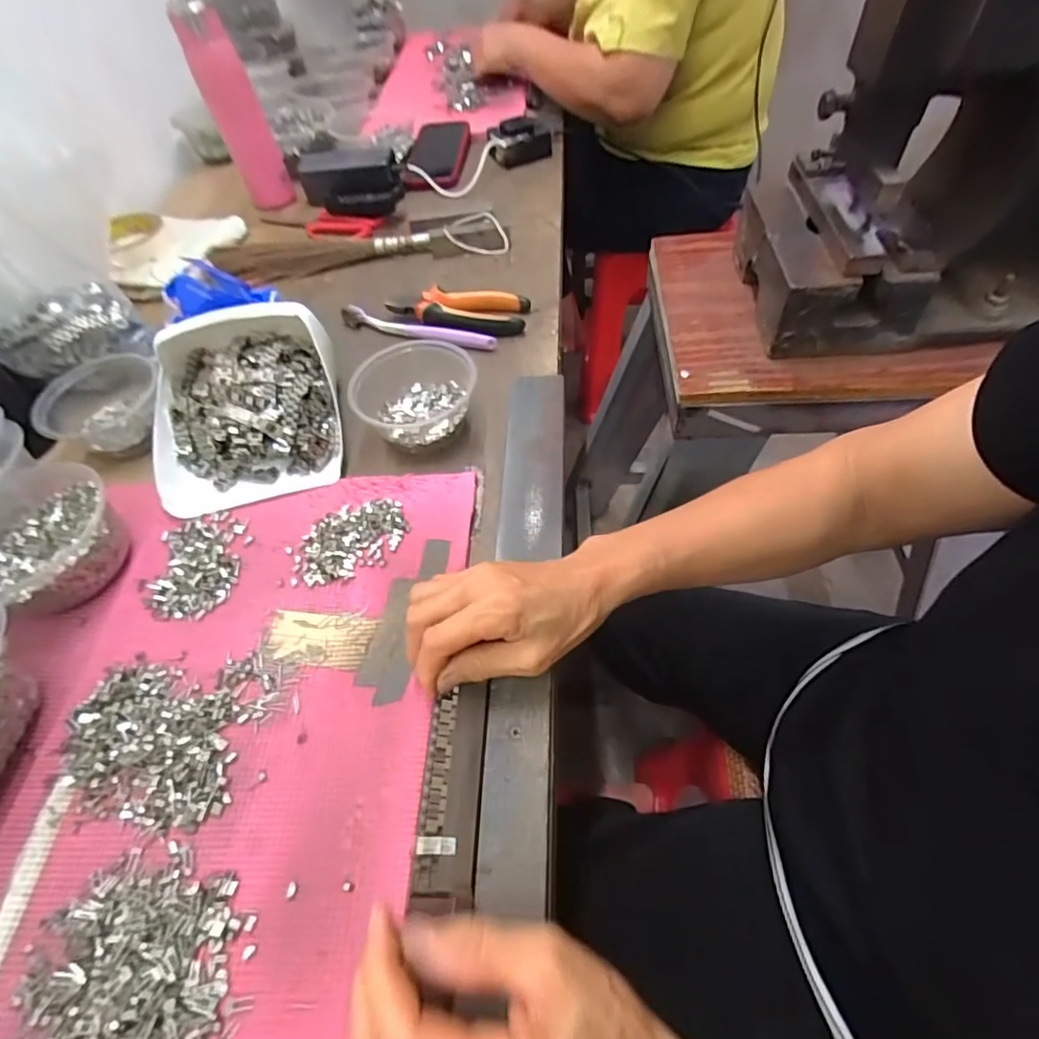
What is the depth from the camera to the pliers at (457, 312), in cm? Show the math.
Edge pixels: (387, 303), (525, 329)
True size across the view ~ 14.8 cm
Size in the image = sqrt((525 - 387)**2 + (329 - 303)**2) = 140 px
Focal length ~ 550 px
Distance = focal length * true size / size in the image = 550 * 14.8 / 140 = 58.1 cm
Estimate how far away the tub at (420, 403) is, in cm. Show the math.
Edge pixels: (346, 388), (475, 387)
True size across the view ~ 11.3 cm
Size in the image = sqrt((475 - 346)**2 + (388 - 387)**2) = 129 px
Distance = focal length * true size / size in the image = 550 * 11.3 / 129 = 48.2 cm
